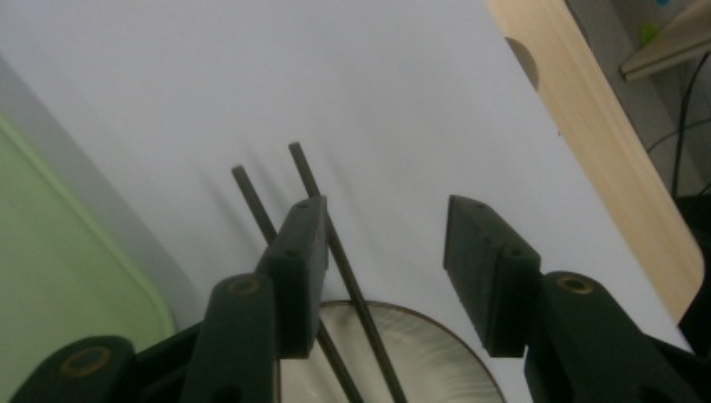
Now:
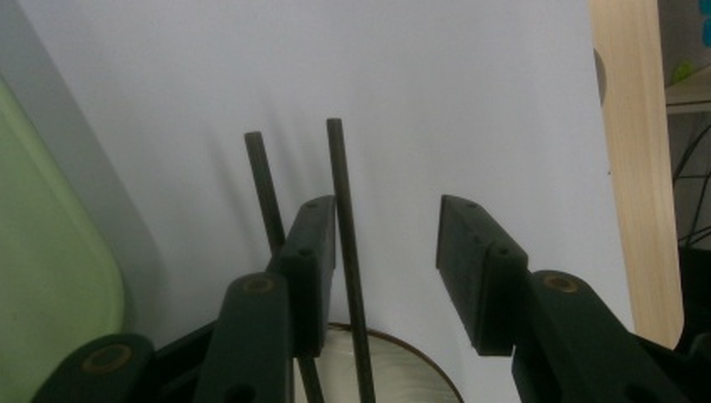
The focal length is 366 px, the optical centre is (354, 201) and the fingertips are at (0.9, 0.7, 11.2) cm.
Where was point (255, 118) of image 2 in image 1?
[237, 157]
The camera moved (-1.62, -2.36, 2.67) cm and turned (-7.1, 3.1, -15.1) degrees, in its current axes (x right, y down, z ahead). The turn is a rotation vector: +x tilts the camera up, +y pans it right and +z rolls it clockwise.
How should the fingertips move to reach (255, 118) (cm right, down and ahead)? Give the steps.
Same point in image 1: (237, 157)
Lens distortion: small
With the camera's turn undone = (237, 157) rotated by (7.1, -3.1, 15.1) degrees = (234, 76)
Parallax in y = 76 - 118 = -42 px
Pixels from centre = 76 - 201 = -125 px
Depth = (focal length · move down - pixels from centre · move ahead) / parallax = (366 · (-2.36) - (-125) · 2.67) / (-42) = (-863.76 - (-333.75)) / (-42) = -530.01 / (-42) = 12.6 cm
Right of the camera = (x - centre x) · depth / focal length = (255 - 354) · 12.6 / 366 = -3.4 cm
Down from the camera = (y - centre y) · depth / focal length = (118 - 201) · 12.6 / 366 = -2.9 cm
From the fingertips = (right, down, depth) - fingertips = (-3.4, -2.9, 12.6) - (0.9, 0.7, 11.2) = (-4.3, -3.6, 1.4) cm
Between the fingers? no
